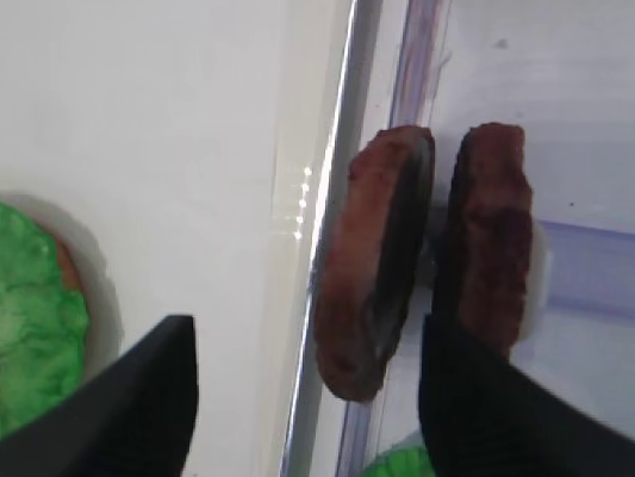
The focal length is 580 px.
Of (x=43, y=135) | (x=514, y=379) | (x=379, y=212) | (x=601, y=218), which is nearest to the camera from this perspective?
(x=514, y=379)

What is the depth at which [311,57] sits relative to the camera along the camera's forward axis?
0.233 meters

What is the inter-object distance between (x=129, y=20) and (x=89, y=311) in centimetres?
12.5

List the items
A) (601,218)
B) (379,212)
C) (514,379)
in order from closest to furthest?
(514,379) → (379,212) → (601,218)

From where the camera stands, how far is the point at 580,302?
9.02 inches

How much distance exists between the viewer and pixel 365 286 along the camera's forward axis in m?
0.146

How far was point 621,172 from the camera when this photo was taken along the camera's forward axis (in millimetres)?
223

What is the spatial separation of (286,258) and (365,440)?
83mm

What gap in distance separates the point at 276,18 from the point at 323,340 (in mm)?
141

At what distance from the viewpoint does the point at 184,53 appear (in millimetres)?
240

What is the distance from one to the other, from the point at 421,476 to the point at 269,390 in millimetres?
69

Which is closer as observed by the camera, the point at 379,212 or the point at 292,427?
the point at 379,212

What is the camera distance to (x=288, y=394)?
9.73 inches

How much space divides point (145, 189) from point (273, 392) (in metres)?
0.102

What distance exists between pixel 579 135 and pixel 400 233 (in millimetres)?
100

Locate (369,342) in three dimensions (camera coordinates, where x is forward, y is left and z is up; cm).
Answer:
(15.5, -1.4, -2.8)

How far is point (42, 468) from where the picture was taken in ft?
0.214

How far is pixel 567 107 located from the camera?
0.223 m

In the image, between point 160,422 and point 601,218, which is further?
point 601,218

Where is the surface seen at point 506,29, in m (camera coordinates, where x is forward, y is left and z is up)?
(0.223, -0.072, 0.080)

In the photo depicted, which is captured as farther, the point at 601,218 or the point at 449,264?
the point at 601,218

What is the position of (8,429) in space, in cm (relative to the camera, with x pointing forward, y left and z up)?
(24.3, 12.8, -7.9)

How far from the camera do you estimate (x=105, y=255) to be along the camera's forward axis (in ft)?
0.829
